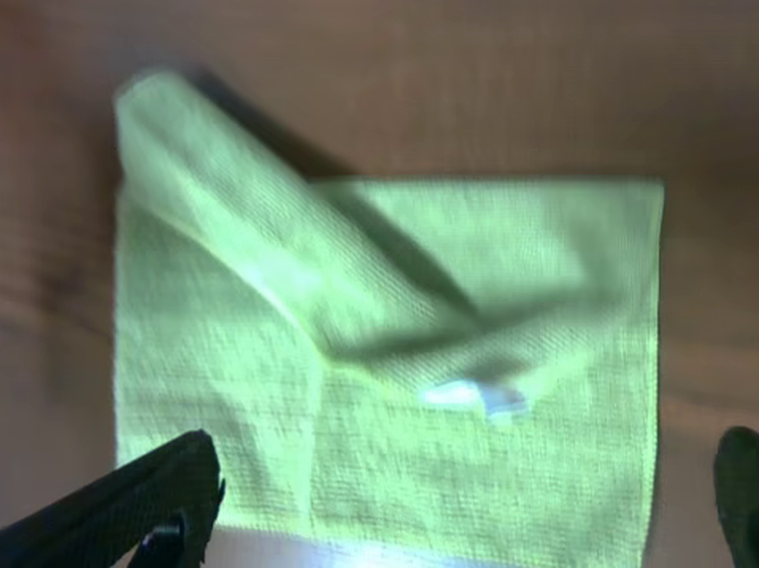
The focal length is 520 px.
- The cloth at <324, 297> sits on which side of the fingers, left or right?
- left
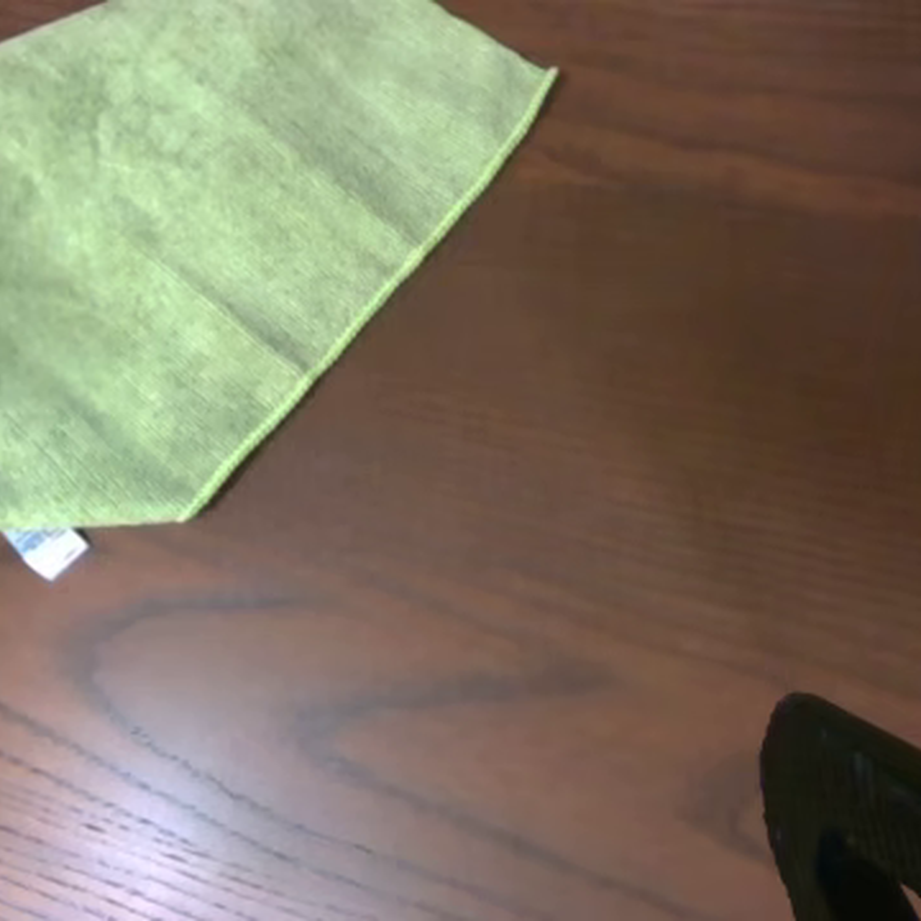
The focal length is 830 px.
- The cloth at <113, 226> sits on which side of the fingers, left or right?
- left
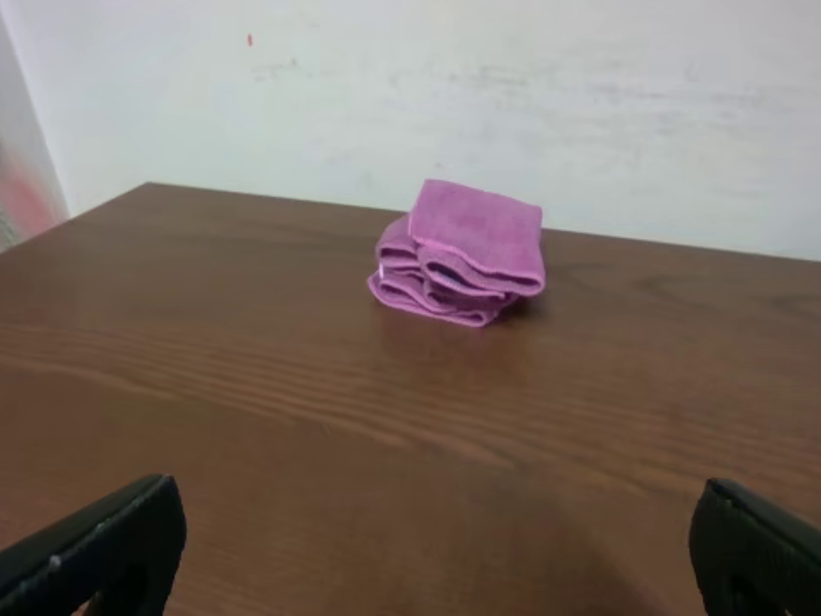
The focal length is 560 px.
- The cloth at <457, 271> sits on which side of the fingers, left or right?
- right
